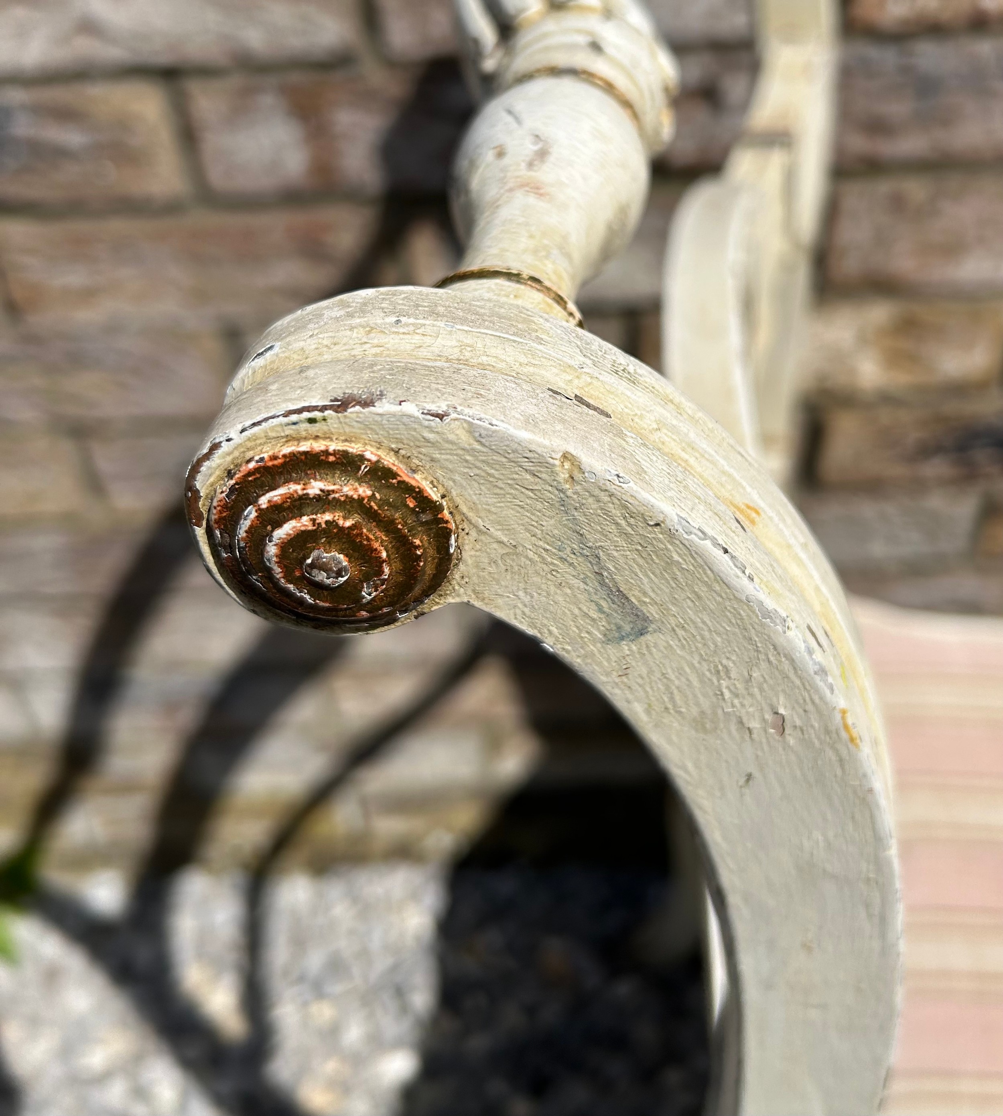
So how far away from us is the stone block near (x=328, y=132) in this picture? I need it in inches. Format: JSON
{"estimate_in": 40.5}
